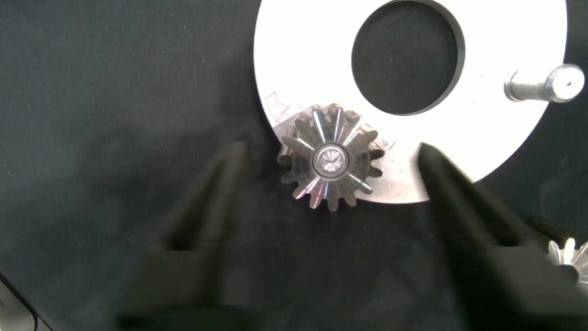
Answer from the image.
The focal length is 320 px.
1. Which sits further from the lens, the bare pin at pixel (546, 84) or the spot at (116, 91)?
The spot at (116, 91)
2. Depth of the spot at (325, 222) from the viewer? Measure in centimeters.
17.0 cm
3. What distance separates the spot at (319, 237) from the camera? Measure in centimeters.
17.3 cm
4. What's the camera depth reading for the spot at (415, 66)? Measure in centimeters.
14.7 cm
5. Does the camera see the spot at (385, 268) from a shorter distance than the spot at (120, 315)?
No
6. Estimate depth: the spot at (48, 231). Measure in centimeters.
17.9 cm
